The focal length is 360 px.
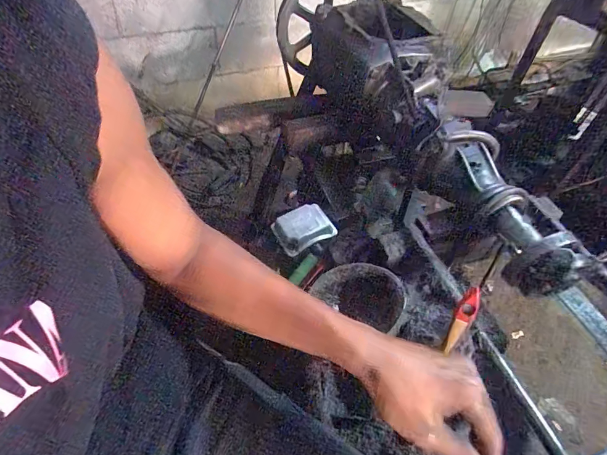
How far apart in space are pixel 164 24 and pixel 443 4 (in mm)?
1437

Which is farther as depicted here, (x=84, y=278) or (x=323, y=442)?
(x=323, y=442)

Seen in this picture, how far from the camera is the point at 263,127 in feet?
2.613

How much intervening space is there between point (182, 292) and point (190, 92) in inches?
57.32

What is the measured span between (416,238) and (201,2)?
1394mm

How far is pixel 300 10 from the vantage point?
2.700ft

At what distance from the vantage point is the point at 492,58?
212.3cm

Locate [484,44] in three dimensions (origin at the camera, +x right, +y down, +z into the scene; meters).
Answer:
(1.036, -1.051, 2.074)

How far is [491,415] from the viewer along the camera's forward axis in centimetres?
28.3

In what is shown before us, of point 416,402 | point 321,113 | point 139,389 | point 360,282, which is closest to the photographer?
point 416,402

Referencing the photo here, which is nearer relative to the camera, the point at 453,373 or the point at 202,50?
the point at 453,373

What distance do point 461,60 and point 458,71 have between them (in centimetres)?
11.6

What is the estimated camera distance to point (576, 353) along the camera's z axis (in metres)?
1.110

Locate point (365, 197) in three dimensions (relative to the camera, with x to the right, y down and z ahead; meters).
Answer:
(0.120, -0.058, 0.702)

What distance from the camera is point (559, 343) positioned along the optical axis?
114.2cm

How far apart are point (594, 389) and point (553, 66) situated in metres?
2.025

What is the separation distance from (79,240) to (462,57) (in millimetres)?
2255

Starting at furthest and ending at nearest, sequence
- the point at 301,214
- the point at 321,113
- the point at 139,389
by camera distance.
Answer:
the point at 321,113
the point at 301,214
the point at 139,389

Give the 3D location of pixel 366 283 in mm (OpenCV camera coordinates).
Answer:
(83, 74, 482)

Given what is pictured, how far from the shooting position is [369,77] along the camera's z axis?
2.020ft

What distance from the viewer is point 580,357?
3.615 ft

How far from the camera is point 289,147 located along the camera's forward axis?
2.675 ft

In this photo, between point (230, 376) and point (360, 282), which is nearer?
point (230, 376)
